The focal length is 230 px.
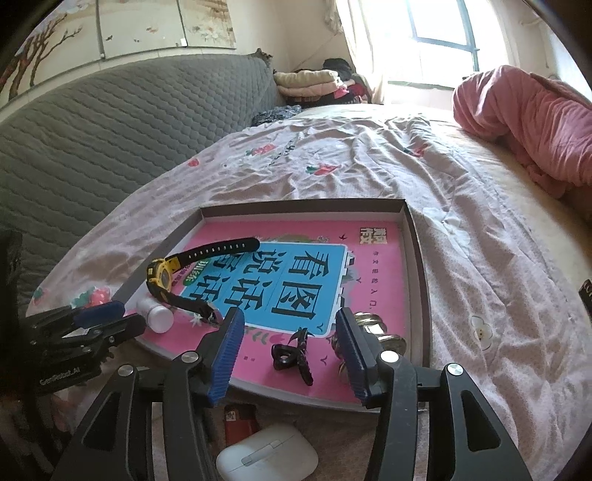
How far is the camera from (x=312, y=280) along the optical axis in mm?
212

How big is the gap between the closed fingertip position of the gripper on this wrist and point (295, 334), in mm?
49

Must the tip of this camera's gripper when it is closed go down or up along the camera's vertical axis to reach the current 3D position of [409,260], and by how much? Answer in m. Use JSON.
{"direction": "up", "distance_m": 0.031}

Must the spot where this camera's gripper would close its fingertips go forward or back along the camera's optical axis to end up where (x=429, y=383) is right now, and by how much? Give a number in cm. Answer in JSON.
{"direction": "back", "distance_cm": 6.6}

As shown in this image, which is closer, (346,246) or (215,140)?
(346,246)

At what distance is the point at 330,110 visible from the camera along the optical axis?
47.90 inches

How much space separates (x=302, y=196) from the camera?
0.358 m

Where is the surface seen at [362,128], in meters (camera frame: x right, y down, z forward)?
(0.206, -0.366, 0.575)

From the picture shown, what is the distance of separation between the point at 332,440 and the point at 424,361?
0.076 meters

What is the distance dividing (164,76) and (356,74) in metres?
1.996

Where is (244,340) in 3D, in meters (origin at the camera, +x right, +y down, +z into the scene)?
(-0.038, 0.070, 0.174)

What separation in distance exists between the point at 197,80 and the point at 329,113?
0.756 metres

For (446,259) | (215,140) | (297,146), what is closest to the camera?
(446,259)

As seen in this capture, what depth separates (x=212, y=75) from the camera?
35.83 inches

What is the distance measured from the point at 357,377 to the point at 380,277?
0.139 meters

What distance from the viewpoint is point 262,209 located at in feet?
1.017

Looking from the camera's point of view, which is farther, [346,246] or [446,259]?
[346,246]

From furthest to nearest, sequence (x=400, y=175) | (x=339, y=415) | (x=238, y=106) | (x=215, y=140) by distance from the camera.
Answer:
1. (x=238, y=106)
2. (x=215, y=140)
3. (x=400, y=175)
4. (x=339, y=415)

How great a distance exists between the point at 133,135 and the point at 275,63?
1905 mm

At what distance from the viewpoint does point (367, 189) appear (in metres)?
0.347

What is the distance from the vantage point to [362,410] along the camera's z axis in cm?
8.9

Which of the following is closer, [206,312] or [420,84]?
[206,312]

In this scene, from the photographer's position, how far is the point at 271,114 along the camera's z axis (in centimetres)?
121.6

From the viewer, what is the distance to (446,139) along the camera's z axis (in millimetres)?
527

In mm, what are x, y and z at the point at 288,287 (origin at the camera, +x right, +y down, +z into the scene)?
(-3, 31, 212)

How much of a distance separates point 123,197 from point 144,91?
1.512 ft

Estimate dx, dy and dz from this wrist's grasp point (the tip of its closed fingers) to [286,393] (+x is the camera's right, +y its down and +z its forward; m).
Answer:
(-0.004, 0.056, 0.003)
